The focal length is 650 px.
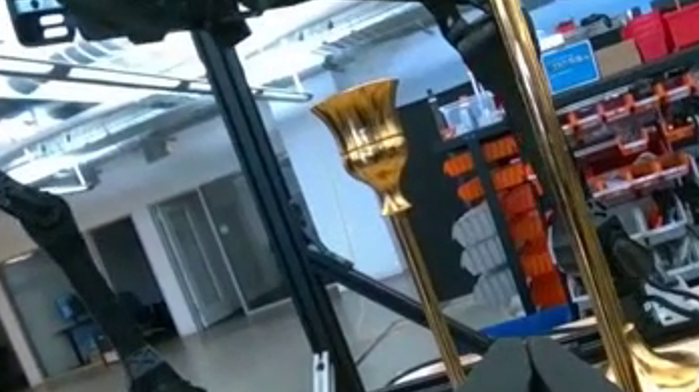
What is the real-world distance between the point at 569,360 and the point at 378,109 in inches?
6.14

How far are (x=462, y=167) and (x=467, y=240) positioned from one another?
1.071ft

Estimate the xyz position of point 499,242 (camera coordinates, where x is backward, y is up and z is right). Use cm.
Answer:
(-282.9, -20.3, 66.4)

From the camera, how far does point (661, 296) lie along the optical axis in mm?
719

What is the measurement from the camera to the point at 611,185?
2.25 metres

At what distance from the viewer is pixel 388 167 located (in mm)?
236

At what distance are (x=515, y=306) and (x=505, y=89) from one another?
7.516ft

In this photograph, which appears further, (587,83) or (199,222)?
(199,222)

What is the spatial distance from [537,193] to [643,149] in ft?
1.71

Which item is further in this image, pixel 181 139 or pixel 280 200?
pixel 181 139

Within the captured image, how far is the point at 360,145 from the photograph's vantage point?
0.23m

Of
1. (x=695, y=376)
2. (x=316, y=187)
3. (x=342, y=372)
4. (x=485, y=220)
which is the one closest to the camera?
(x=695, y=376)

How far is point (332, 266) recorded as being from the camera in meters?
0.81

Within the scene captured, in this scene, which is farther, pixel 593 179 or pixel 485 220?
pixel 485 220

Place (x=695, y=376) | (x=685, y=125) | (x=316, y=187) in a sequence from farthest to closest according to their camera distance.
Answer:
1. (x=316, y=187)
2. (x=685, y=125)
3. (x=695, y=376)

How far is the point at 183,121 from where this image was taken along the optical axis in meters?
5.29

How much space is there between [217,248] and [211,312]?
0.51m

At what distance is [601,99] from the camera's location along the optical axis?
2.25 meters

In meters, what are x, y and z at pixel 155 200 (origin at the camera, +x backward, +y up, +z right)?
(-5.314, -0.045, -1.449)

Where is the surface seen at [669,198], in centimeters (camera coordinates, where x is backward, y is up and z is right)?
(-218.1, -0.1, 113.6)

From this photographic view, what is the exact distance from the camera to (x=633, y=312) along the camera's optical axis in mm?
714

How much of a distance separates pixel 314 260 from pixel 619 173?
1770 mm

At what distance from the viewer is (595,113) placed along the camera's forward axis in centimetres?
225.1
